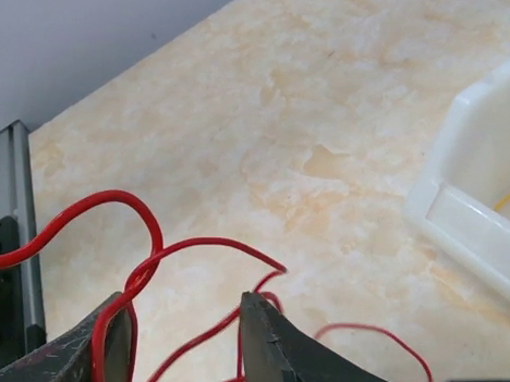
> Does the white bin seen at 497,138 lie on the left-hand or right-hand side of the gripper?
Looks like right.
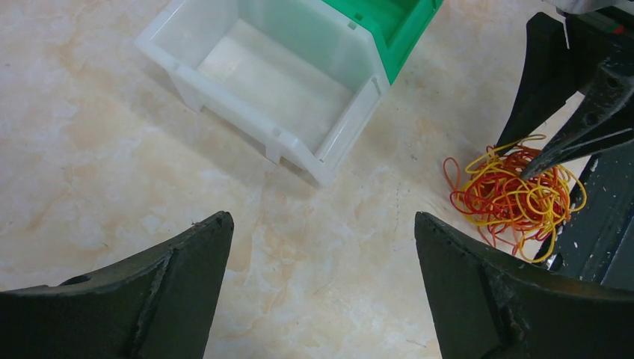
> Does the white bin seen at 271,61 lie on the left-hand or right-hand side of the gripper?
Looks like left.
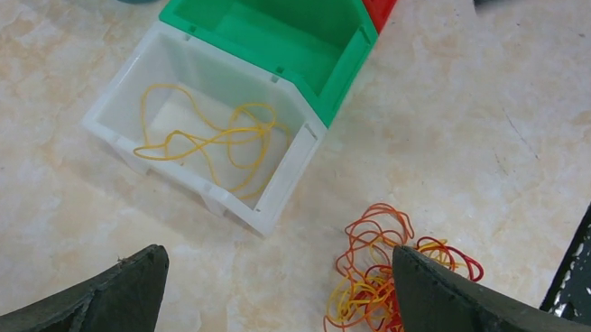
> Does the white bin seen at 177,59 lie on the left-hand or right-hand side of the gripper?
Looks like left.
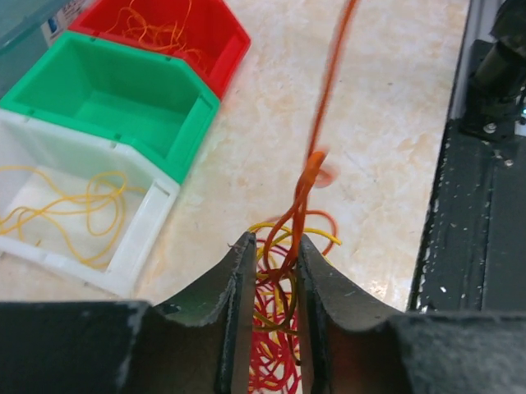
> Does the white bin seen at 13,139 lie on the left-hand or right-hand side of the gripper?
Looks like left.
